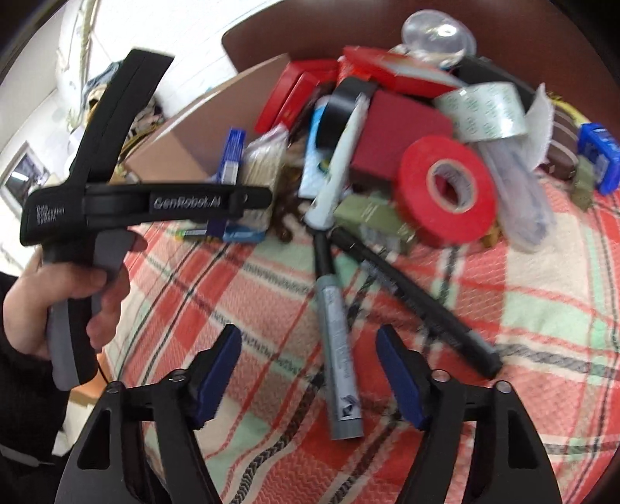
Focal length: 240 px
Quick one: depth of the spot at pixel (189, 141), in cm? 22.9 cm from the camera.
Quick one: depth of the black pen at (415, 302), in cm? 12.0 cm from the camera.
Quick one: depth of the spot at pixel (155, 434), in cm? 13.1 cm from the camera.
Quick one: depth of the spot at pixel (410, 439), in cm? 8.4 cm from the camera.
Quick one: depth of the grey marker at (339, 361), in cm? 11.5 cm from the camera.
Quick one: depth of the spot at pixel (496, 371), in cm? 8.0 cm from the camera.
